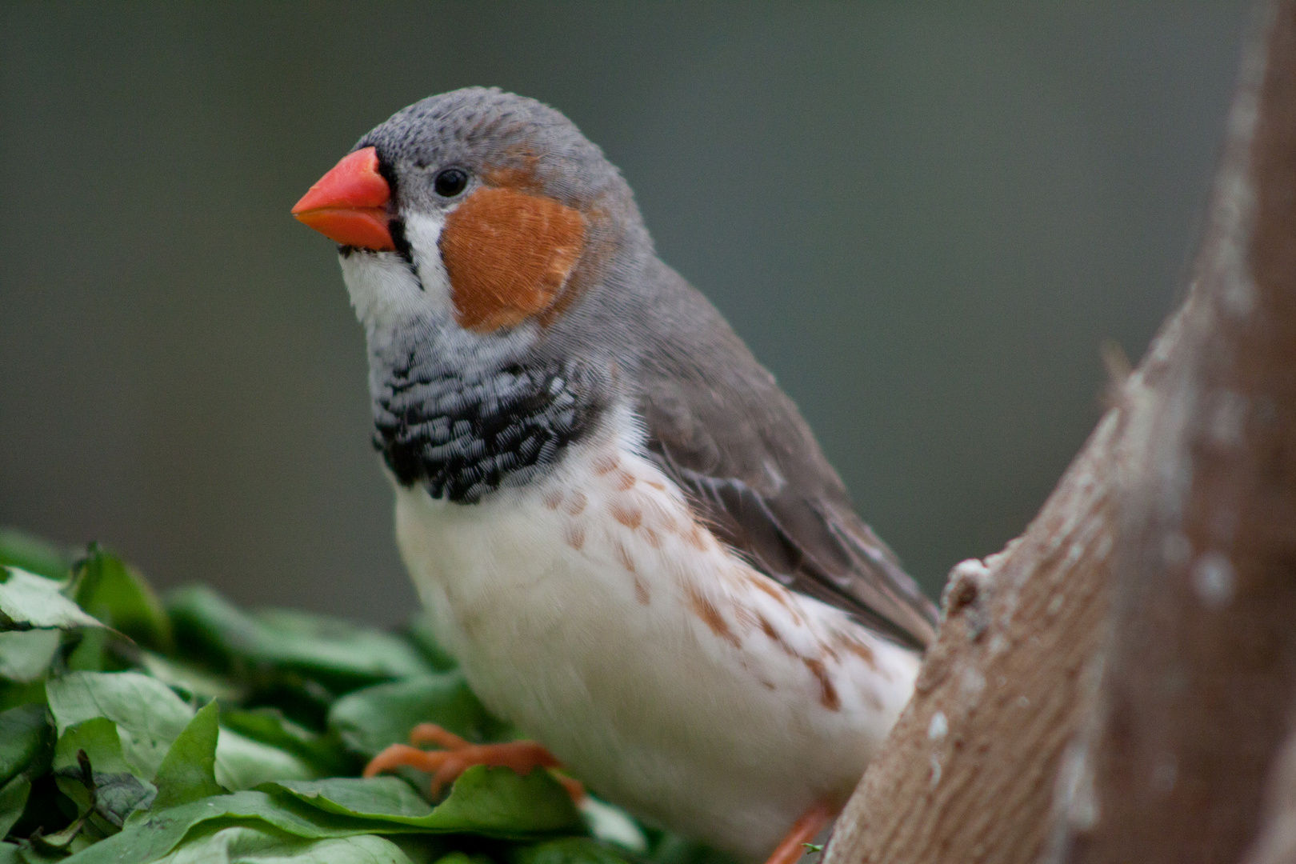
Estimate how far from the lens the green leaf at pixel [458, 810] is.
About 0.116 meters
